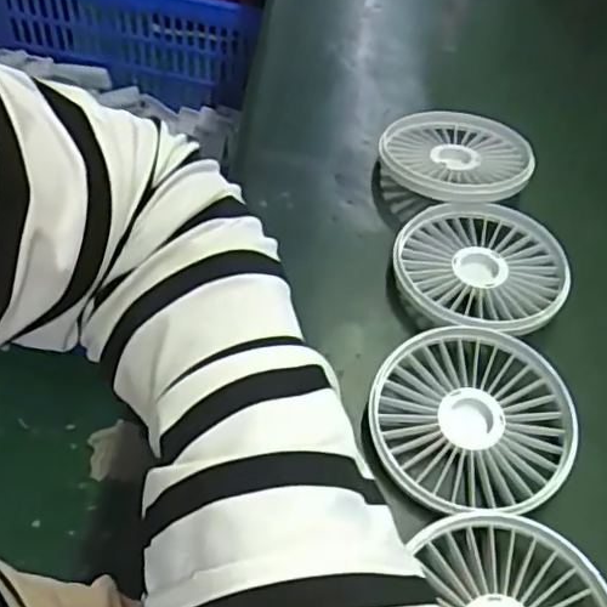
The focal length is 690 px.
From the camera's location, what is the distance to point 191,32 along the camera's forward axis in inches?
47.02

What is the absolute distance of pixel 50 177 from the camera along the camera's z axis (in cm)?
22.5

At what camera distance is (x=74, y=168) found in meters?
0.233

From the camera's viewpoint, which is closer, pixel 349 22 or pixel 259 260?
pixel 259 260

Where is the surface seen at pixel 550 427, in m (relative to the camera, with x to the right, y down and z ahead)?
(0.110, 0.055, 0.302)

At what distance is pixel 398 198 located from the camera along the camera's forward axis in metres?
0.413

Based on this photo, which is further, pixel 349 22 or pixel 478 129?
pixel 349 22

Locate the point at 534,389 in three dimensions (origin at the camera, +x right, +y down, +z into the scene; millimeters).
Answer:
(106, 39, 312)

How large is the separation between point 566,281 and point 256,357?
0.191 meters

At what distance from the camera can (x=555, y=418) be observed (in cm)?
30.4

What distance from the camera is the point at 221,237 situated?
263 millimetres

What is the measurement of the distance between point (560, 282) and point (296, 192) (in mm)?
151

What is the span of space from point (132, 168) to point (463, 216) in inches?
7.73

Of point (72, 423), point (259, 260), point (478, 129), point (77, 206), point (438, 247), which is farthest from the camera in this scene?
point (72, 423)

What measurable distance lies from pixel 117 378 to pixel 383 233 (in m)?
0.184

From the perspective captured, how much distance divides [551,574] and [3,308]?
22.2cm

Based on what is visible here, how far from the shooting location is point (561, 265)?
1.170 ft

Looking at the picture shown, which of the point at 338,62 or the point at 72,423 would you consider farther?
the point at 72,423

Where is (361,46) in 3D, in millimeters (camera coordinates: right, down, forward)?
(41, -181, 494)

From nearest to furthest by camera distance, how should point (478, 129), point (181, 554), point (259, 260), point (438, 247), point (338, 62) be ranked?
point (181, 554) < point (259, 260) < point (438, 247) < point (478, 129) < point (338, 62)

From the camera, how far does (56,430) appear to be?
1063mm

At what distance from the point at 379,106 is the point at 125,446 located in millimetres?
798

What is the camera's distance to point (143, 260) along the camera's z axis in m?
0.255
